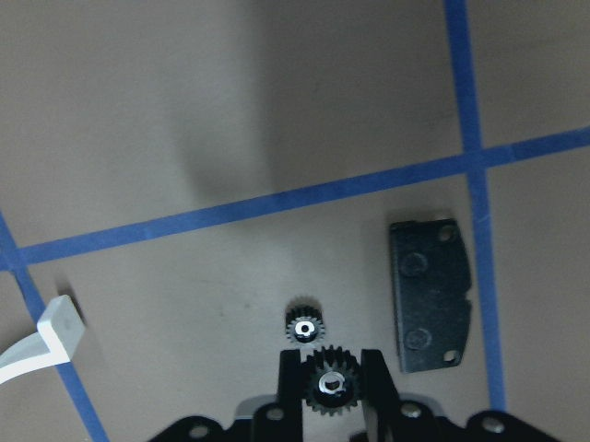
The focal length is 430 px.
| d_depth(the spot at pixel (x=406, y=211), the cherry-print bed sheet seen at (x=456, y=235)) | Not in the image. |
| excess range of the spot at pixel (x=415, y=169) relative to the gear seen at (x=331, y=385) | 6.2 centimeters. |
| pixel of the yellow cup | Not in the image. |
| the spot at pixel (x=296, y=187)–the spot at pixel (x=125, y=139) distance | 8.5 centimeters. |
